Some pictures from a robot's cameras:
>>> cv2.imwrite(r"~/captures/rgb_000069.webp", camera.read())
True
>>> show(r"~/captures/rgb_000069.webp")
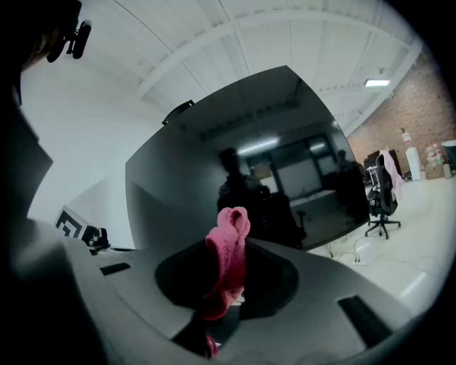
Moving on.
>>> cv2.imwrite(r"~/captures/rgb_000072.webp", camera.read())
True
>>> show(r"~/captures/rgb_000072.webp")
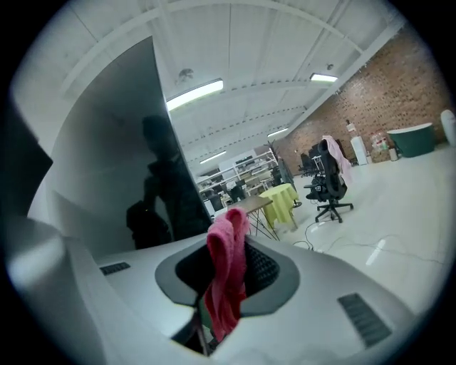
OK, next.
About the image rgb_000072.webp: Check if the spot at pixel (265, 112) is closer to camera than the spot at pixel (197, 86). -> no
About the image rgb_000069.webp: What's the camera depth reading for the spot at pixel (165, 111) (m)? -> 1.452
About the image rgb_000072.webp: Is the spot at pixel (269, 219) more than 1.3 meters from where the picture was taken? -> yes
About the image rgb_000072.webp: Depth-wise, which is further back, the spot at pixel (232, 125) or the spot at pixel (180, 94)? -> spot at pixel (232, 125)
